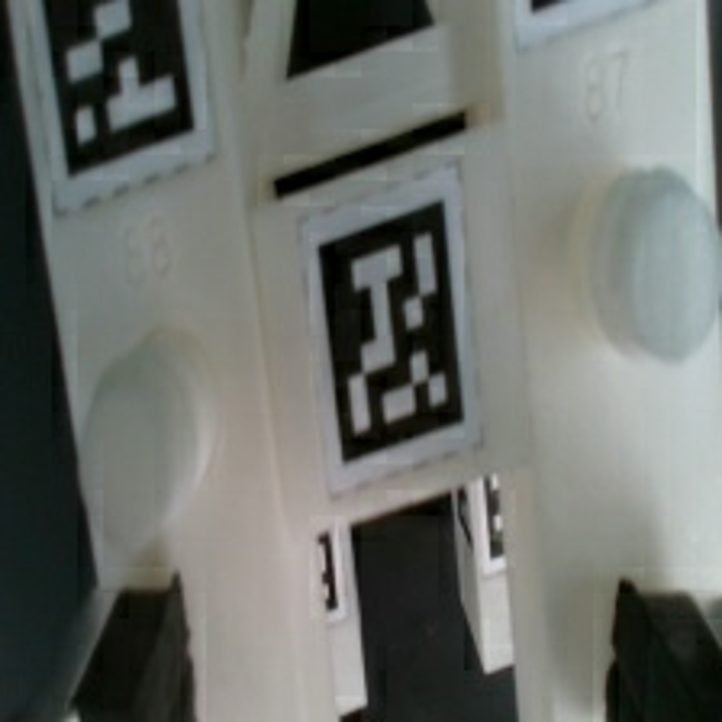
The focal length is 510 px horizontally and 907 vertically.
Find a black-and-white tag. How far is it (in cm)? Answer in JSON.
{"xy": [388, 278], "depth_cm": 8.2}
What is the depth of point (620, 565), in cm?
7.9
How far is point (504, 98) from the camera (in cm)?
8.0
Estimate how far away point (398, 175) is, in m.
0.080
